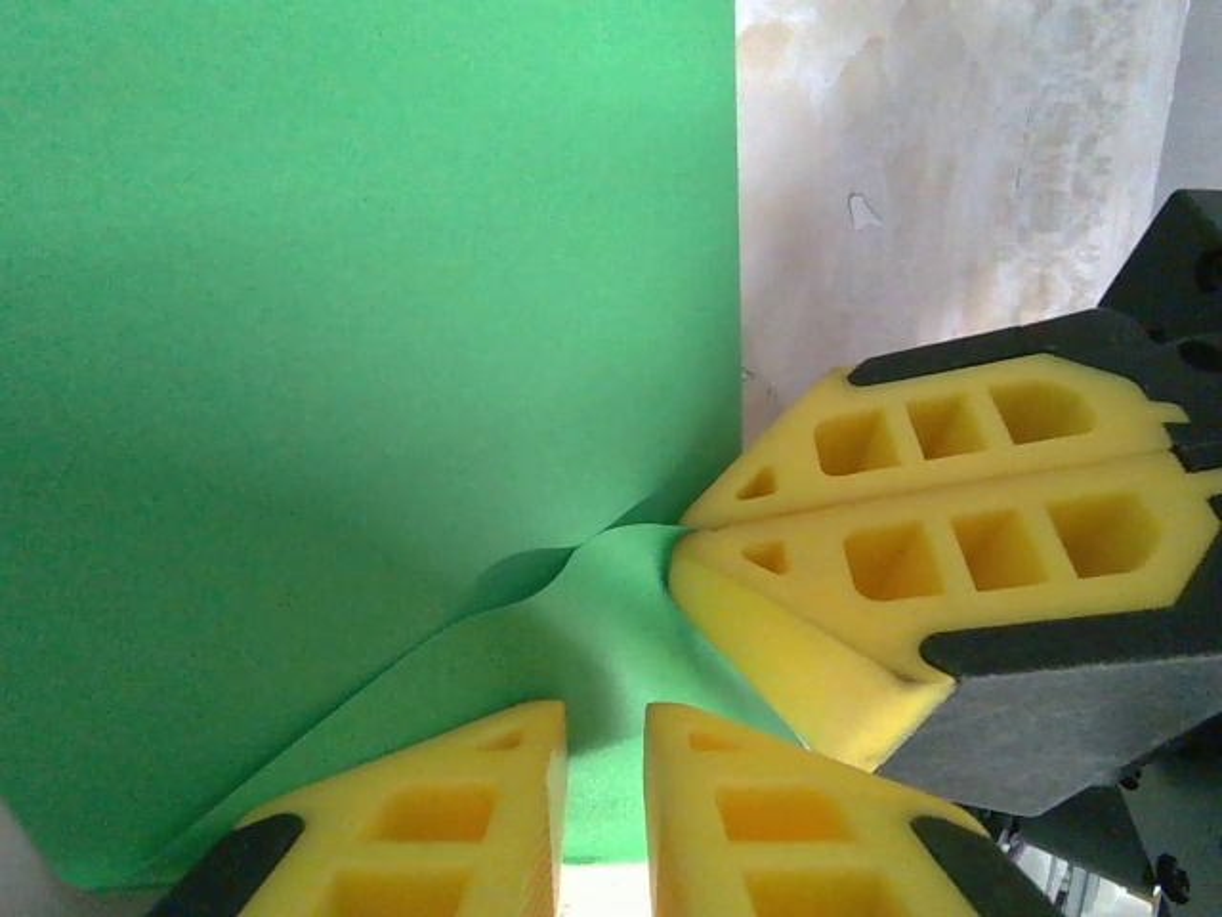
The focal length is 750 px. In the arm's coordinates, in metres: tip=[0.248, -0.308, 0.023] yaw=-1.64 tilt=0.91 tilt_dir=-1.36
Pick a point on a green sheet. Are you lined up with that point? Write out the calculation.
Green sheet: pixel (371, 276)
Going straight down, the gripper lands at: (581, 727)
Gap right in the image ≈ -0.024 m
Gap up in the image ≈ 0.055 m
Image right, in the arm's axes = (cos(yaw), sin(yaw)) = (cos(-1.64), sin(-1.64)) = (-0.069, -0.998)
Image up, in the arm's axes = (-sin(yaw), cos(yaw)) = (0.998, -0.069)
Move = gap right * image right + gap up * image up = -0.024 * (-0.069, -0.998) + 0.055 * (0.998, -0.069) = (0.057, 0.020) m
Goal = tip + move = (0.248, -0.308) + (0.057, 0.020) = (0.305, -0.288) m
Distance to move = sqrt(0.057^2 + 0.020^2) = 0.060 m
Lined up (within 0.02 m)? 0.060 >= 0.02, so no
